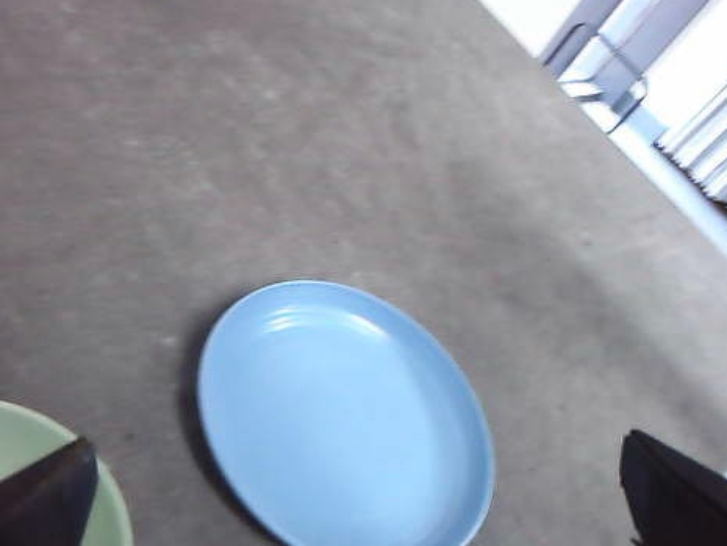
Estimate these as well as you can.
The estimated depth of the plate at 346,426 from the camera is 45.1 cm.
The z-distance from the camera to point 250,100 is 64.3 cm.
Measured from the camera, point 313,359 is 47.3 cm away.
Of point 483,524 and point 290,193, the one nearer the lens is point 483,524.
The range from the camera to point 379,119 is 73.6 cm.
